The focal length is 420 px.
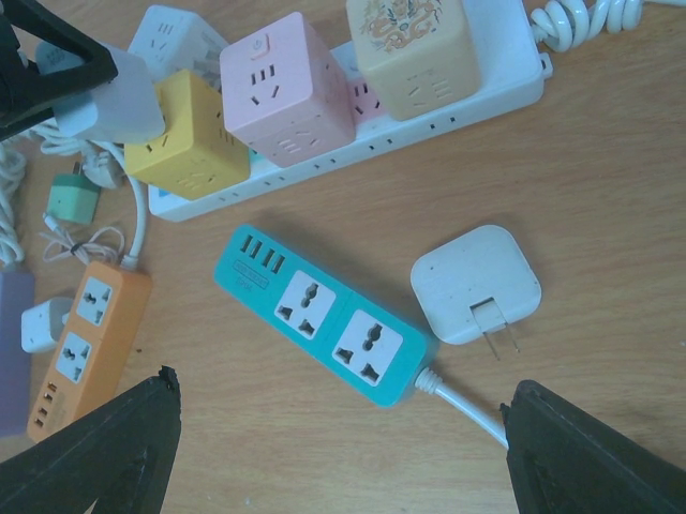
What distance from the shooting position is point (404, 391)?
0.23 m

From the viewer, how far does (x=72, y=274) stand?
41.4 centimetres

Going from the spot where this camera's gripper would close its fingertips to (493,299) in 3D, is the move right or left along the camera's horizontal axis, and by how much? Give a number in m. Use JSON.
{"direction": "right", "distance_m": 0.085}

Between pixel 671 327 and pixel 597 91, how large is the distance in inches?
5.48

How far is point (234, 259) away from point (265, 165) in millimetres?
70

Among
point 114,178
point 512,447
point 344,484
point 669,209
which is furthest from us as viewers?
point 114,178

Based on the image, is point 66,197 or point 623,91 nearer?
point 623,91

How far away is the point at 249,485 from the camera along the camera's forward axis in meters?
0.29

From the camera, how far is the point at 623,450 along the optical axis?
0.06 metres

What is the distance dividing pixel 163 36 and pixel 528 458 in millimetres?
373

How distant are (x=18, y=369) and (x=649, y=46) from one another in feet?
1.86

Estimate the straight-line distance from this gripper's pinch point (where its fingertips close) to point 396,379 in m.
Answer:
0.15

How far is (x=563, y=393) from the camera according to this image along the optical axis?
227 millimetres

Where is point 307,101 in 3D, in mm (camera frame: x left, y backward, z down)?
(17, -223, -81)

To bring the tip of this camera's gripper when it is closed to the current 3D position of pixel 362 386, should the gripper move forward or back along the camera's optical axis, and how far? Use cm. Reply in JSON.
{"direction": "forward", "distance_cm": 14.7}

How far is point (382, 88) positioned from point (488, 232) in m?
0.10

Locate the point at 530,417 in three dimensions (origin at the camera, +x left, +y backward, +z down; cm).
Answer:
(-3.8, -8.3, 3.3)

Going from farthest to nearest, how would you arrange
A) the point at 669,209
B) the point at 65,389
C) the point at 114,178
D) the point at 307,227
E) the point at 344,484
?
the point at 114,178 → the point at 65,389 → the point at 307,227 → the point at 344,484 → the point at 669,209

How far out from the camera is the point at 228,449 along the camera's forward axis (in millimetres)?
306

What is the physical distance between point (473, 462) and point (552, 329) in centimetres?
8.8

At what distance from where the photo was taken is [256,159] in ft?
1.00

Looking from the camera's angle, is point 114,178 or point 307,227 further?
point 114,178

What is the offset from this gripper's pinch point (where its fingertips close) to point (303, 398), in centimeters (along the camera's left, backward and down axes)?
(2.5, -19.3, 6.6)

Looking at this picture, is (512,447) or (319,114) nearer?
(512,447)

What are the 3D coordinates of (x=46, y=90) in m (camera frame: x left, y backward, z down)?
(0.120, -0.170, -0.067)

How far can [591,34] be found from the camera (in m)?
0.24

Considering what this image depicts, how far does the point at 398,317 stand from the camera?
24.3cm
